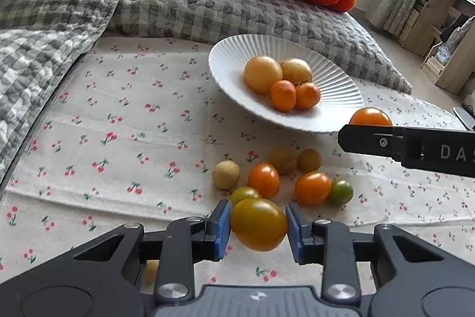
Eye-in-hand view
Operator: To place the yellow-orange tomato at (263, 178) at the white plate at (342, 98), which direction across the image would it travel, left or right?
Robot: Right.
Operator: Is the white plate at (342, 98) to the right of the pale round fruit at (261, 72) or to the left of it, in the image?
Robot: Right.
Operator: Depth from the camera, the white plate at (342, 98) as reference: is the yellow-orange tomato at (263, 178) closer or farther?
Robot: Closer.
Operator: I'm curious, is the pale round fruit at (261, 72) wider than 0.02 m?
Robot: Yes.
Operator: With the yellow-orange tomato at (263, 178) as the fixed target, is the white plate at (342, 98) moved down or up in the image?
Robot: Down.
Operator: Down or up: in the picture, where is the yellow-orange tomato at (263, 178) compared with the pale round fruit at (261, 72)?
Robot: Down.
